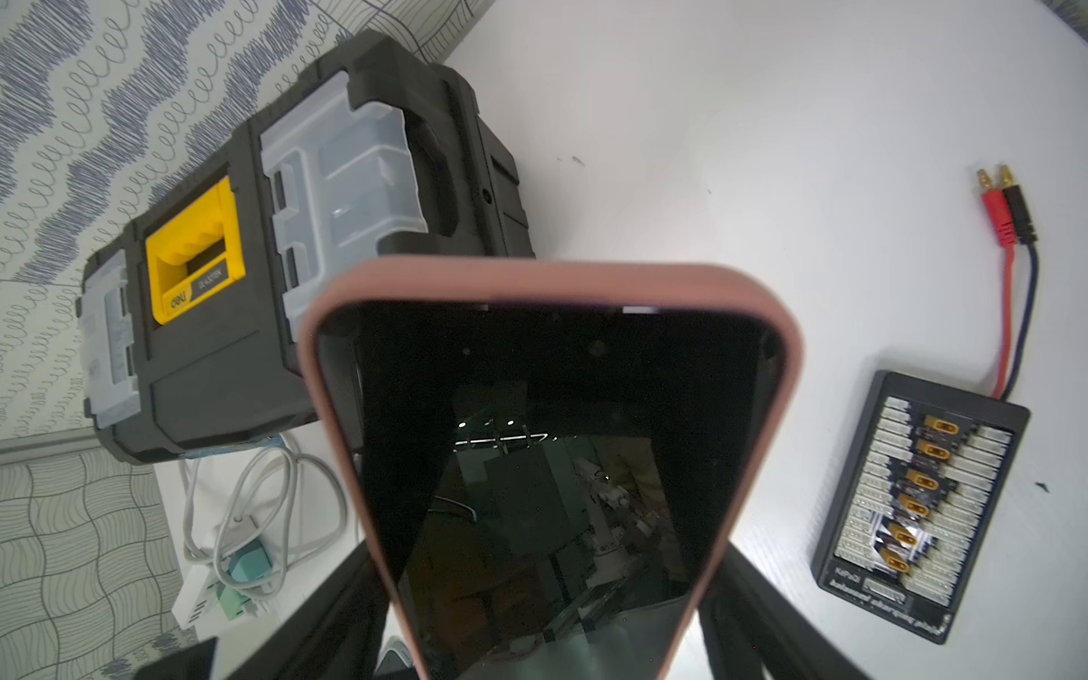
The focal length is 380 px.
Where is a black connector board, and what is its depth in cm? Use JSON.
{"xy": [935, 445], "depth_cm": 23.2}
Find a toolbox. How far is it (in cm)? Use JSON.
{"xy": [368, 168], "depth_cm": 20.5}
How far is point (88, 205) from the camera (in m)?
0.384
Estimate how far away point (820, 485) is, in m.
0.270
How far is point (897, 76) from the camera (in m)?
0.258
